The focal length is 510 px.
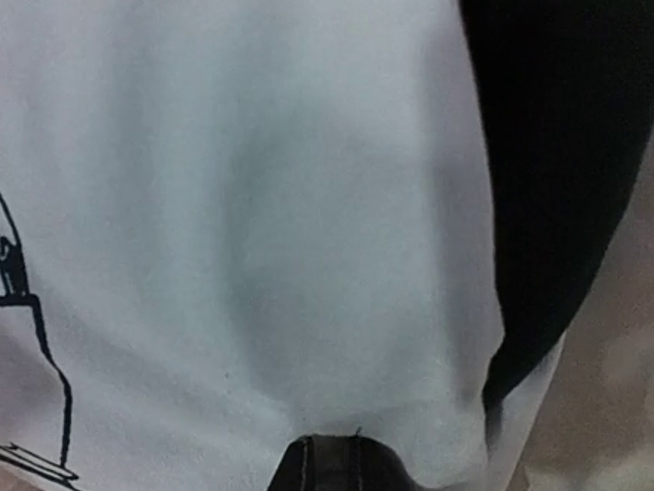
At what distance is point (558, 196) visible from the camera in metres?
0.07

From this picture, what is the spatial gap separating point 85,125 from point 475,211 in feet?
0.19

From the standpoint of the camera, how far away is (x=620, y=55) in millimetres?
61

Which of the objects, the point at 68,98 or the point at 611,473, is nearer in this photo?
the point at 68,98

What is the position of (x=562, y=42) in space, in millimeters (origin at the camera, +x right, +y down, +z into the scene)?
(32, -27, 60)

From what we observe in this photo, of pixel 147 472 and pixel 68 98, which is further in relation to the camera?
pixel 147 472

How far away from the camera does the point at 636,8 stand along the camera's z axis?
5.8 centimetres

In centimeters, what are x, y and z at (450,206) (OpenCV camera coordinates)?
(1.5, -0.5, 6.0)

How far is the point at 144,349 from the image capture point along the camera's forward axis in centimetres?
8.8

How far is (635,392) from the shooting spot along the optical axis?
8.8 centimetres

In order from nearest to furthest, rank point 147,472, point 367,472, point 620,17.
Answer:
point 620,17 → point 367,472 → point 147,472

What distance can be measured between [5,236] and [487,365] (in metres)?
0.09

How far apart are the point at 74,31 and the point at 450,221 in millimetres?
63

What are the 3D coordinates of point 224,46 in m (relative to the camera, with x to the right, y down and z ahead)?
(-0.013, -0.025, 0.060)

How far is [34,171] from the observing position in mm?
78

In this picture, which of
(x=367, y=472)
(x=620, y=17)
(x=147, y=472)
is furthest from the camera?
(x=147, y=472)

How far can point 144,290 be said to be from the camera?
0.267 ft

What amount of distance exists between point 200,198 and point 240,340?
0.03 metres

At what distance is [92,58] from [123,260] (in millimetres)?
33

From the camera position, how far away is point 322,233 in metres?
0.07

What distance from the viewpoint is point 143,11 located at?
62 mm

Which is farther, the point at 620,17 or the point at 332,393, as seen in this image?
the point at 332,393

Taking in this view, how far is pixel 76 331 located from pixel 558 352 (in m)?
0.09
